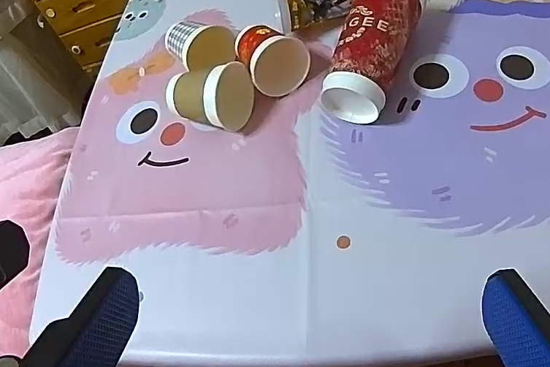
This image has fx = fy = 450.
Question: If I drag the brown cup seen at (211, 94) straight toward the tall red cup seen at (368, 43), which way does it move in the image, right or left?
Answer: right

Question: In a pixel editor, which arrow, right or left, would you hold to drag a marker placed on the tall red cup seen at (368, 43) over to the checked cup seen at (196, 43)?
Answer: left

